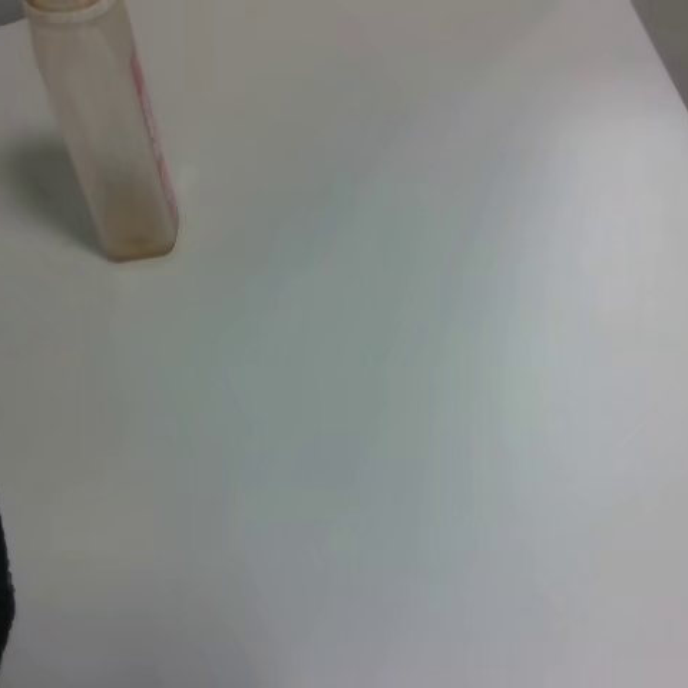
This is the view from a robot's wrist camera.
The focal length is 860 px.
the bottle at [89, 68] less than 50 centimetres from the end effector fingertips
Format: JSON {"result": true}
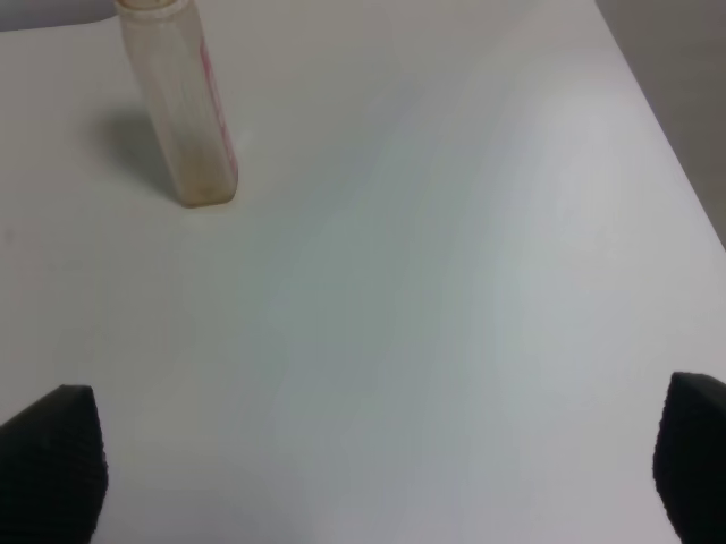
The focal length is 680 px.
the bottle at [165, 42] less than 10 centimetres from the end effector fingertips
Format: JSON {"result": false}
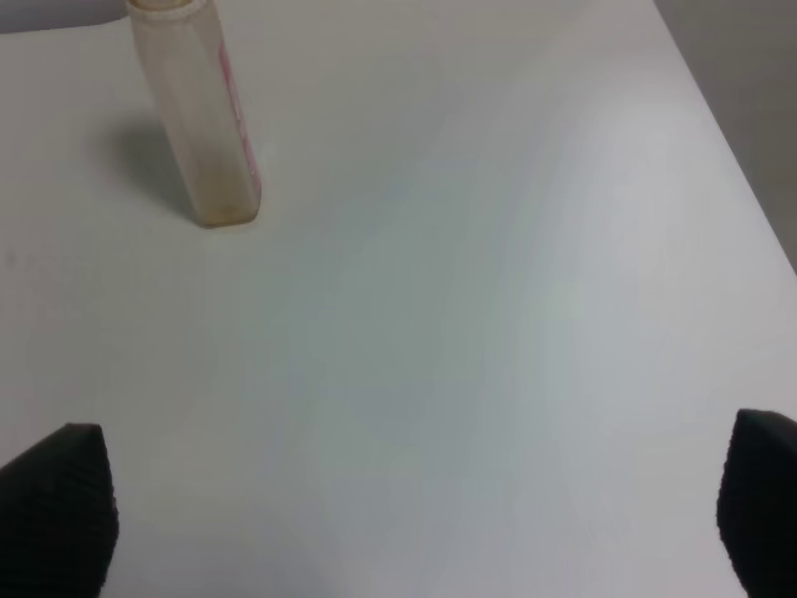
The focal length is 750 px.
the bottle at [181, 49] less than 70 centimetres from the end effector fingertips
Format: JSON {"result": true}
